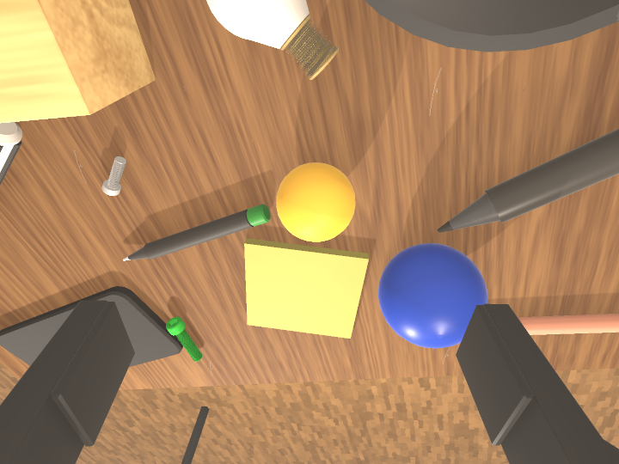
I'd like the distance from the camera to the cube at (68,58).
0.121 metres
From this vantage point, how far off is pixel (359,73)?
0.163 metres
How far is it from the ball at (315,202) over to the pen at (204,233)?
0.084 metres
Seen from the camera, which is farther off, the ball at (315,202) or pixel (126,193)?
pixel (126,193)
Measure the straight-line distance from the bolt at (114,177) to the tile at (303,287).
0.129 metres
Checking: how far is the bulb at (277,28) from my camera right now?
0.130 metres
